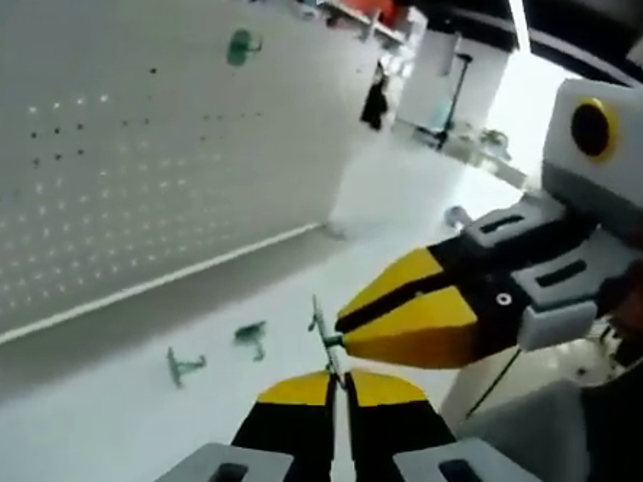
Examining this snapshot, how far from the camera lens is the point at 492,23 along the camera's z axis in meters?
3.269

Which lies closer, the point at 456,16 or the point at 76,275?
the point at 76,275

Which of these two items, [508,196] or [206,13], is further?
[508,196]

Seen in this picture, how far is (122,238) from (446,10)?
522.7 centimetres

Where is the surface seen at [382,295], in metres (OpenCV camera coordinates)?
(0.023, 0.021, 0.116)

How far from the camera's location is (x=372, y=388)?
0.290 feet

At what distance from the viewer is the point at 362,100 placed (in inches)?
20.92

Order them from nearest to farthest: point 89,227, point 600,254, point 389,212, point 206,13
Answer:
point 600,254 < point 206,13 < point 89,227 < point 389,212

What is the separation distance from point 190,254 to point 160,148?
0.170 meters

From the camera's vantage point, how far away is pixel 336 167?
0.587m

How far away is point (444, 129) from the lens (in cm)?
204.7

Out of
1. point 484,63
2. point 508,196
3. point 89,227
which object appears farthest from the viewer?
point 484,63

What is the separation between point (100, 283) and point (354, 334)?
361 mm

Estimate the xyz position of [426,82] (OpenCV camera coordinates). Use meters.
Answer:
(1.684, -2.575, 4.333)

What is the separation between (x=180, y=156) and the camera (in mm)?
327

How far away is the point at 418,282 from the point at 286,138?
38.2 cm

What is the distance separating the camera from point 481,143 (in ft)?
10.388

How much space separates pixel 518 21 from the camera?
2.565 m

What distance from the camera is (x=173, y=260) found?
1.307 feet

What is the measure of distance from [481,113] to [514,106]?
60.1 cm

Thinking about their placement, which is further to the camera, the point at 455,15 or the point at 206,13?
the point at 455,15

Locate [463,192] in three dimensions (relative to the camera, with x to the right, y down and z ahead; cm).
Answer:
(58.9, -19.8, 117.3)

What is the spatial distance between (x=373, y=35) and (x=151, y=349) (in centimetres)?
433.9
